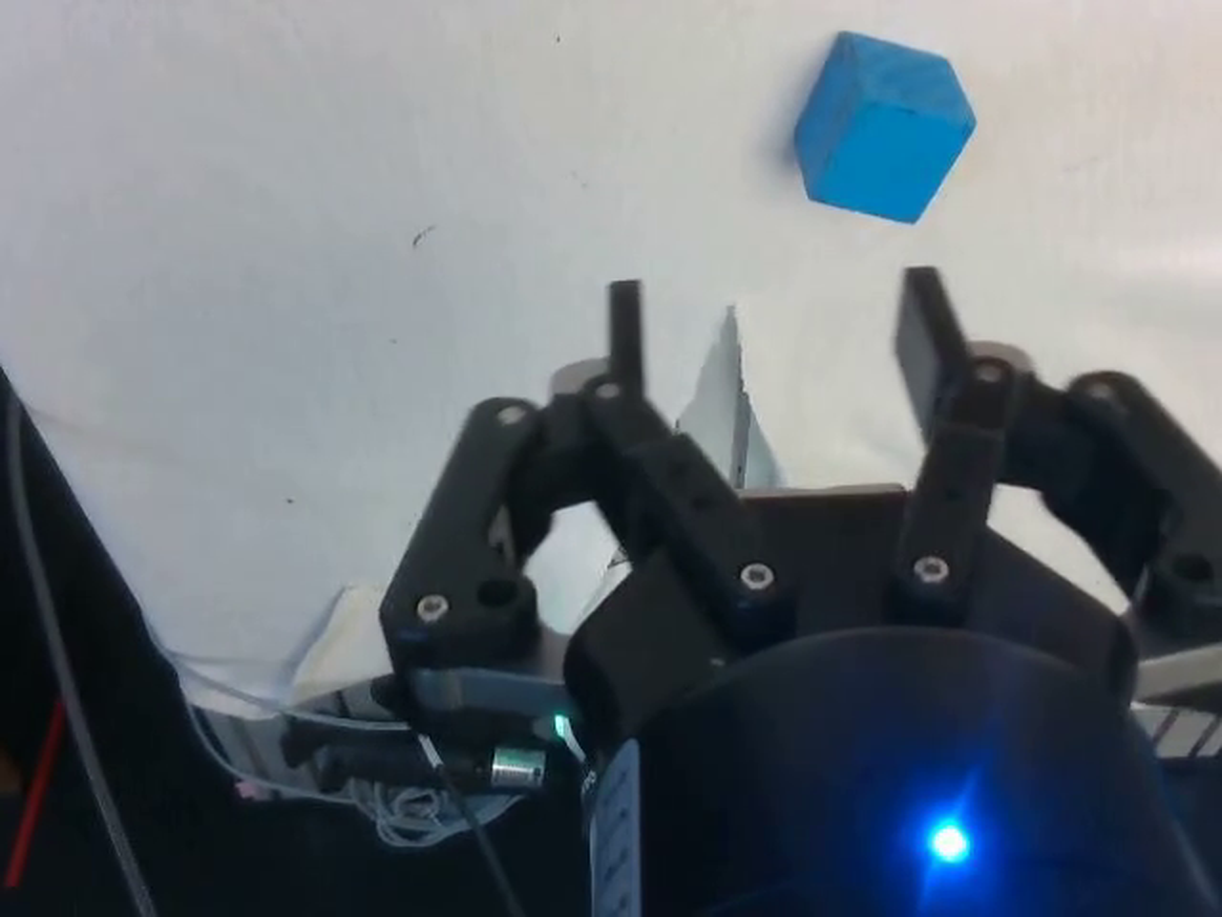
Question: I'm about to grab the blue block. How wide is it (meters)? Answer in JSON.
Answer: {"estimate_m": 0.071}

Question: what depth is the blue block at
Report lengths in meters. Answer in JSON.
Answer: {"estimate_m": 0.446}

